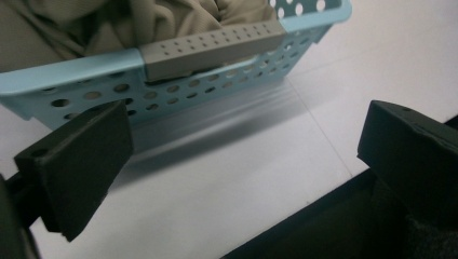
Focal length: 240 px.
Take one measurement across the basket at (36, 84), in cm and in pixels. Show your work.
Physical span ≈ 19.3 cm
Edge pixels: (15, 113), (329, 27)
Apparent span = √((329 - 15)² + (113 - 27)²) = 326 px
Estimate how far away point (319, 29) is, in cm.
16.7
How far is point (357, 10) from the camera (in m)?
0.302
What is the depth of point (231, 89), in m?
0.194
